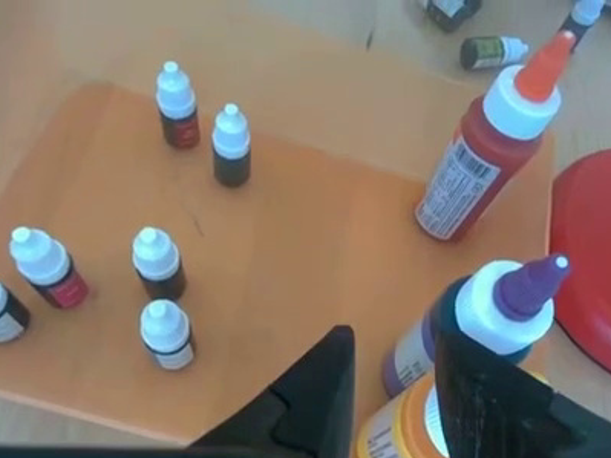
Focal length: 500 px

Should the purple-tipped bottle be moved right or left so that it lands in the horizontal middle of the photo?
Left
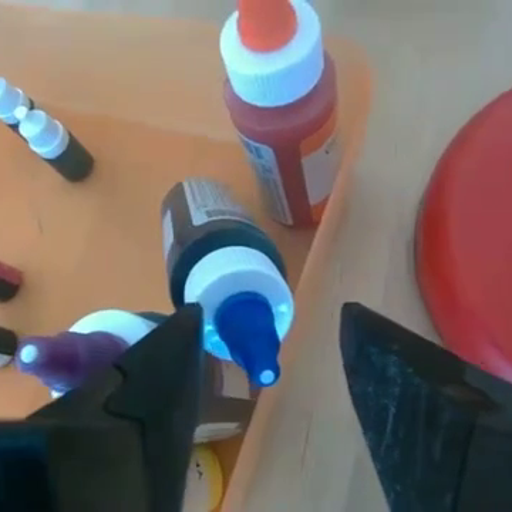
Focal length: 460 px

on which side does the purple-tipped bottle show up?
Left
